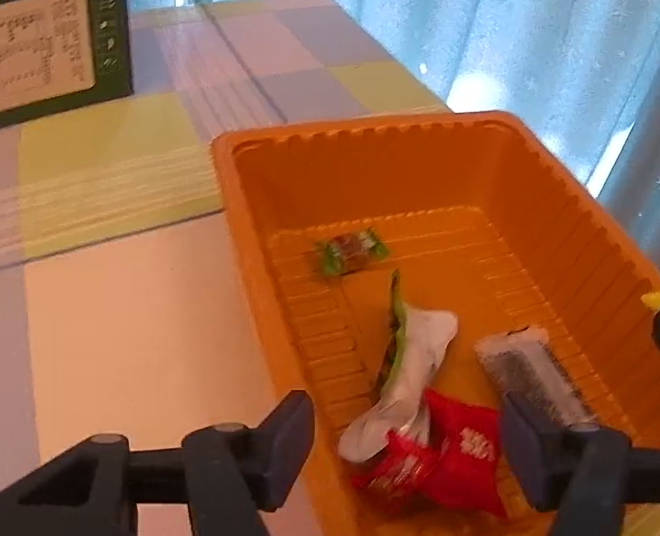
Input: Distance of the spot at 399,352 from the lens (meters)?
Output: 0.272 meters
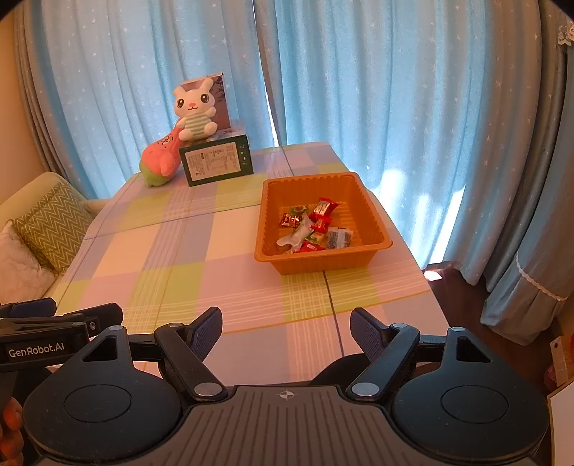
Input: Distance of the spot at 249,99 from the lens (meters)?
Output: 0.876 meters
